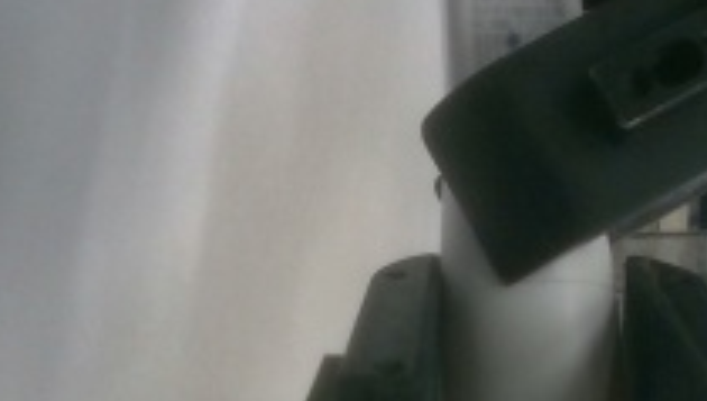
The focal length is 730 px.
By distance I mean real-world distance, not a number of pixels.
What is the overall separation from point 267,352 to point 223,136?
0.158 feet

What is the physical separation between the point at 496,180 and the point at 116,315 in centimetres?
7.2

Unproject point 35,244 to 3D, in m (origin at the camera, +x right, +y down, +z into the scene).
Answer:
(-0.045, 0.007, 0.113)

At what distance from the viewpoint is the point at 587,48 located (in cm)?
7.2

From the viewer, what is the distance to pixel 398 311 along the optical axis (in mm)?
81

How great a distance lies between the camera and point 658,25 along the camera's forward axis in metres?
0.083

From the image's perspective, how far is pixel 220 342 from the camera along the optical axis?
15.0 cm

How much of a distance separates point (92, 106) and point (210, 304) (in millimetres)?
44

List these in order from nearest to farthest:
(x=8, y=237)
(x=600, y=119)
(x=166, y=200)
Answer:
(x=600, y=119)
(x=8, y=237)
(x=166, y=200)

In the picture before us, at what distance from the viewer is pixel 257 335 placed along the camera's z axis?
0.533 feet

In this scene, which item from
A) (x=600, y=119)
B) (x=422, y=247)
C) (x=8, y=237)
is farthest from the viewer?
(x=422, y=247)

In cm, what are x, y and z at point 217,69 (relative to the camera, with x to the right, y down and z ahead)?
(-2.6, -2.6, 15.3)

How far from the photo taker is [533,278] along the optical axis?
0.080 meters

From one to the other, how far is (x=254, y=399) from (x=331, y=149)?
2.71 inches

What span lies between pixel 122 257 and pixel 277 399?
0.058 meters

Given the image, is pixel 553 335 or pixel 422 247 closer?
pixel 553 335

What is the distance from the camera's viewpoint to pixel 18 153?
0.365ft

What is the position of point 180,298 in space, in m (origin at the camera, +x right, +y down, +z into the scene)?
(-0.031, 0.018, 0.140)

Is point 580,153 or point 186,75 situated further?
point 186,75

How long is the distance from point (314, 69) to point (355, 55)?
0.082ft

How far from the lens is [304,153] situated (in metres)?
0.183

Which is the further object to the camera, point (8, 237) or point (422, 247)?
point (422, 247)

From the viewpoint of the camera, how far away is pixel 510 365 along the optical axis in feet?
0.252
